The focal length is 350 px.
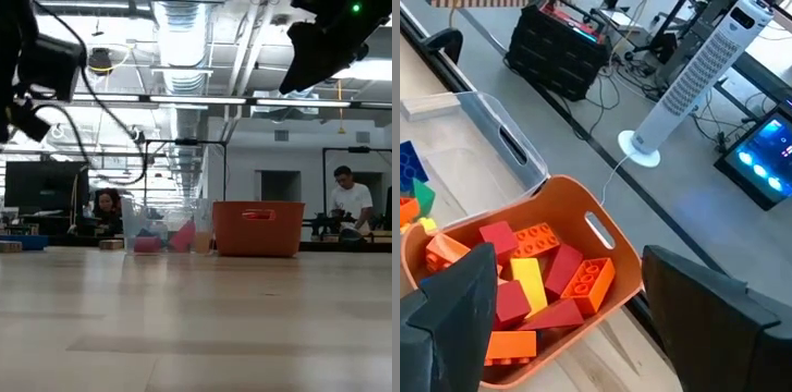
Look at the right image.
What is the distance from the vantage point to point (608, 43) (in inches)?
86.30

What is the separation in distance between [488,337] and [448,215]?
0.314 metres

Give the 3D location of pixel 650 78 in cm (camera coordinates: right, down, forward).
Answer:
(46.5, -104.0, 325.7)

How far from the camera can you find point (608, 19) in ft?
9.961

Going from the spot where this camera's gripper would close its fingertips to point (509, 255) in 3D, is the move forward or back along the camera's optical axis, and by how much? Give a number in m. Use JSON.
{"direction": "forward", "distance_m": 0.216}

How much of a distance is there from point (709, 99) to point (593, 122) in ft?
4.565

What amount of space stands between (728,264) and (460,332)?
2.278 m

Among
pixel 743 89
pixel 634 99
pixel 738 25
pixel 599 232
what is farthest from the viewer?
pixel 743 89

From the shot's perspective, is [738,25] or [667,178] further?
[667,178]

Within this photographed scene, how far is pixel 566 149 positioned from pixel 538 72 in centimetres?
59.6

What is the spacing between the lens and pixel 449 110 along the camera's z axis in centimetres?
46.1

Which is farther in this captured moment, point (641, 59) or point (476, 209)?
point (641, 59)

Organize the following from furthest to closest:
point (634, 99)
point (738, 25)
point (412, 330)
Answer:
point (634, 99)
point (738, 25)
point (412, 330)

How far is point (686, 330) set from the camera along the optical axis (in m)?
0.085

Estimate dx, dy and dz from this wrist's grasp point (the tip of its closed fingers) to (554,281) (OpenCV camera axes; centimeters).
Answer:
(-3.6, 6.8, 24.9)

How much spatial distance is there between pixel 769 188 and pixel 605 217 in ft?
8.764

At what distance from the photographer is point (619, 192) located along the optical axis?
2085 millimetres

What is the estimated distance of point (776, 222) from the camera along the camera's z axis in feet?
9.099

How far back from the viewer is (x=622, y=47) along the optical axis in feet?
10.639

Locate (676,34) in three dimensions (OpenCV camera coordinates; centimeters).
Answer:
(75.9, -154.6, 353.7)

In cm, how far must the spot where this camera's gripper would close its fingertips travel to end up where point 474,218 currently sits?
23.7

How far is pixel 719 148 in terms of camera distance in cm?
305.3

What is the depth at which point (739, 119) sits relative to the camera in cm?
323.6

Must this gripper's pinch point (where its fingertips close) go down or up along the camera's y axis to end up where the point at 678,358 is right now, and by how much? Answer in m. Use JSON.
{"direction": "down", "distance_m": 0.020}

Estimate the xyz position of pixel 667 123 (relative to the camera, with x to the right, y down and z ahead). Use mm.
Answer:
(413, -430, 2197)

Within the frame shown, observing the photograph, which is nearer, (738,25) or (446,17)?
(738,25)

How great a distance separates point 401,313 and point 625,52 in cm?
348.3
